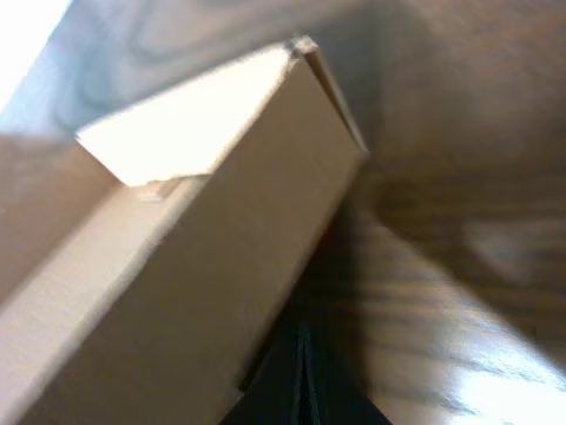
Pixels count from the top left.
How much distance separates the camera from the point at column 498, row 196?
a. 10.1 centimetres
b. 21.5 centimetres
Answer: a
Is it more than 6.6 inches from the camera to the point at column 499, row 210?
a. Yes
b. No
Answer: b
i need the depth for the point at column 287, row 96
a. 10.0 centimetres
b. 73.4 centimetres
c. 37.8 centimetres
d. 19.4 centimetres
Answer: a
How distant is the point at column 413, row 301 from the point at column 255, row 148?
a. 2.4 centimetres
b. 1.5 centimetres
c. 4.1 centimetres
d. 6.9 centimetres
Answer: d
